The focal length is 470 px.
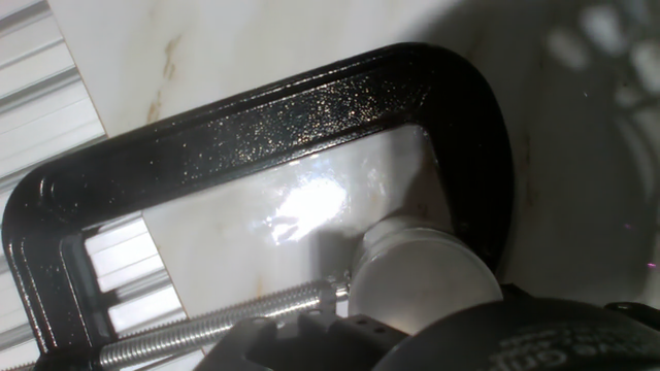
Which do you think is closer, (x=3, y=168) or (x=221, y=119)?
(x=221, y=119)

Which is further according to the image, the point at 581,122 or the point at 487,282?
the point at 581,122

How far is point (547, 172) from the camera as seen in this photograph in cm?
27.3

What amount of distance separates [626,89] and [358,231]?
0.17 metres

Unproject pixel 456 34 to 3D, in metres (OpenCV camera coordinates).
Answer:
(0.070, -0.089, 0.272)

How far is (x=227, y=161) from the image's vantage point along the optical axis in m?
0.27

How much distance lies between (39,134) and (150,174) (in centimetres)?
7.9

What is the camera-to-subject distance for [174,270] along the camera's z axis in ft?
0.93

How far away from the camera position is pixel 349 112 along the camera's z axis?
10.30 inches

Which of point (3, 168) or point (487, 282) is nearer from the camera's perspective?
point (487, 282)

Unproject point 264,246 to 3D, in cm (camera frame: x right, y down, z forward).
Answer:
(-4.4, 3.6, 28.1)

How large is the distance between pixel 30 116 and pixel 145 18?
0.308ft

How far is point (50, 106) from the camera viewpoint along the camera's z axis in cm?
28.4

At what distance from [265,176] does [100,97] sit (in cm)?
10.9

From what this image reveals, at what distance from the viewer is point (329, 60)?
0.28 metres

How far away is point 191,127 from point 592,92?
23.1cm

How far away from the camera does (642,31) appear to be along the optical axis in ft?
0.88

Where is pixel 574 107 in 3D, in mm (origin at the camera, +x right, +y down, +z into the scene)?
(138, -46, 271)

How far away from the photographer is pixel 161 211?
11.09 inches

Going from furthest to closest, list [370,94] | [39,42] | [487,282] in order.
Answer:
[39,42] → [370,94] → [487,282]

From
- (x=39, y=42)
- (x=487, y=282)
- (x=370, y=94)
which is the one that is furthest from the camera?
(x=39, y=42)

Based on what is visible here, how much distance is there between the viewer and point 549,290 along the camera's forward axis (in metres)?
0.28

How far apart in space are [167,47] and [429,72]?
15.4 centimetres
